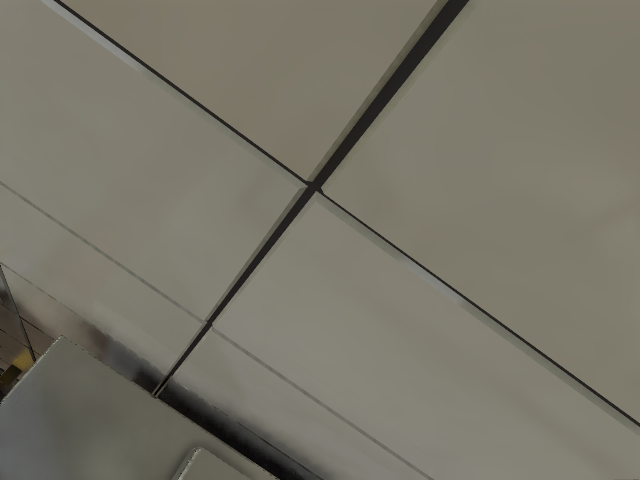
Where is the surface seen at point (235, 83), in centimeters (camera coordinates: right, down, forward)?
(-2.1, -3.9, 13.6)

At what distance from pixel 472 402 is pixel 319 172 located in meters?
0.112

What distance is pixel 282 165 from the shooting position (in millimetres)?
155

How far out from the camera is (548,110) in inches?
3.98

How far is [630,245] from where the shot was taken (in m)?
0.115

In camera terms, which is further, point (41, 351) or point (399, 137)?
point (41, 351)

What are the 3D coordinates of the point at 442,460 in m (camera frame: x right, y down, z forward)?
(0.060, 0.107, 0.266)

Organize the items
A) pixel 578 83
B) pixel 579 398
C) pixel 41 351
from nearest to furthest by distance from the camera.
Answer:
pixel 578 83
pixel 579 398
pixel 41 351

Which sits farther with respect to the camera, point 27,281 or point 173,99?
point 27,281

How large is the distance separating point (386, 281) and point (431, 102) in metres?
0.072

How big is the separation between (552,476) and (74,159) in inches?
8.96

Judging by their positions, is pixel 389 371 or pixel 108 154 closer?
pixel 108 154

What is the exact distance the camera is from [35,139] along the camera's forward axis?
0.216 meters

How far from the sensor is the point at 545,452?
0.206 m

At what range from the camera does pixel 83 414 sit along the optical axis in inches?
14.91

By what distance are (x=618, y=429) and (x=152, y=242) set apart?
7.39 inches

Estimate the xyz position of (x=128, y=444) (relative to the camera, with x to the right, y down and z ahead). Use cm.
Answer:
(-13.4, 14.3, 38.2)

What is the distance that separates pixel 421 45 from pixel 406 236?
0.057 meters

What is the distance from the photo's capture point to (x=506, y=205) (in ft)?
0.405

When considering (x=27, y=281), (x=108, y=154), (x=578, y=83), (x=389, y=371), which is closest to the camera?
(x=578, y=83)

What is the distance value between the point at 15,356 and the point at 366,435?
67.8 centimetres

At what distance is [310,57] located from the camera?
119 millimetres

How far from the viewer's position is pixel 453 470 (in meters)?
0.269
